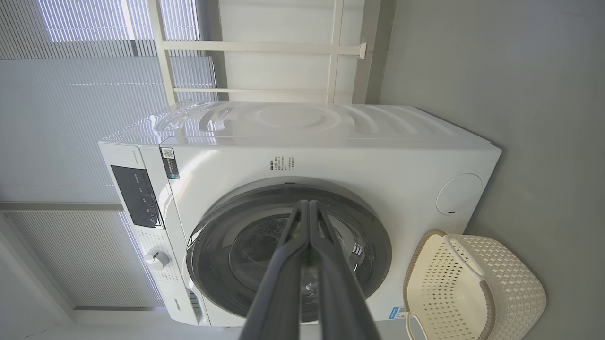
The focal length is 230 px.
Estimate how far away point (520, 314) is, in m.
0.334
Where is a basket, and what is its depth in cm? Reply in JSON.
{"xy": [468, 293], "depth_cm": 54.6}
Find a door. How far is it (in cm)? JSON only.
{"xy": [208, 250], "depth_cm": 47.8}
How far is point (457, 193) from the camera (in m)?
0.468
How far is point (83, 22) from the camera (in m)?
0.943
